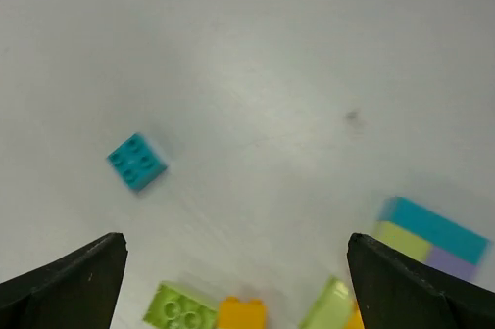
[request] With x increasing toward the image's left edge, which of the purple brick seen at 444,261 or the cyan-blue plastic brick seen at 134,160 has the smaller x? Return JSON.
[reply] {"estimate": "the purple brick"}
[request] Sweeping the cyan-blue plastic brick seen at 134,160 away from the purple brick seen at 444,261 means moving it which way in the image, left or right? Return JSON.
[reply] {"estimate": "left"}
